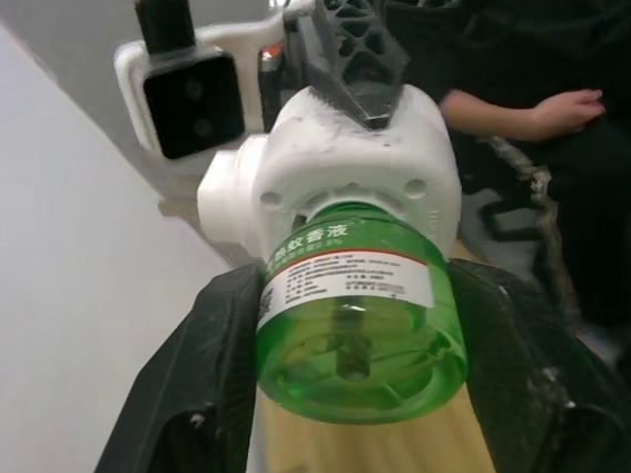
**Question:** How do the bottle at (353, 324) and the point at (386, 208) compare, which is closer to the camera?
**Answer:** the bottle at (353, 324)

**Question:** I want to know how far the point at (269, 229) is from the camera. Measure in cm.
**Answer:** approx. 11 cm

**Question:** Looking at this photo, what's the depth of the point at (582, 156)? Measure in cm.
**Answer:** approx. 94 cm

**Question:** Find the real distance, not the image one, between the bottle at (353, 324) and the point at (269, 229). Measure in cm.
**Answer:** approx. 5 cm

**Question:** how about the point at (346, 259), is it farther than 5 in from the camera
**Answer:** no

